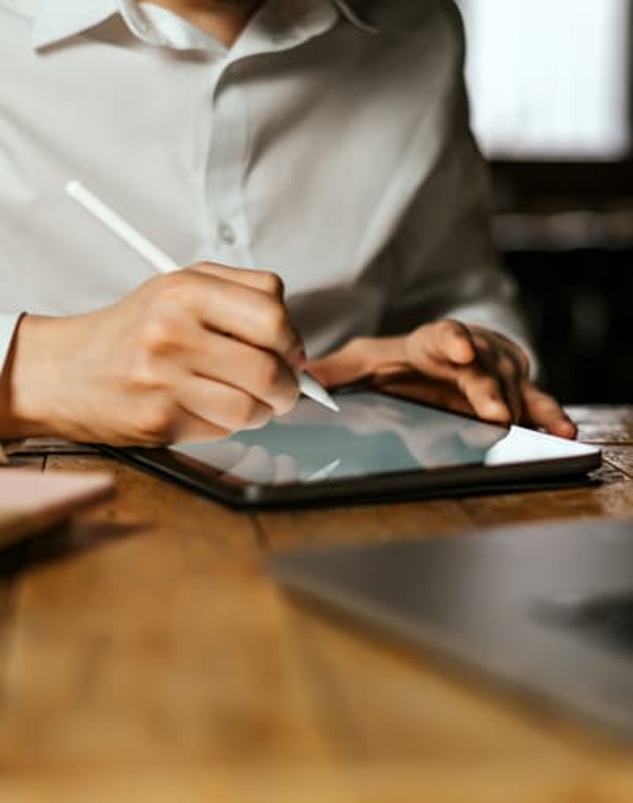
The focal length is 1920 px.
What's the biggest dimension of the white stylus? 17 centimeters
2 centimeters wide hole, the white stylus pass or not yes
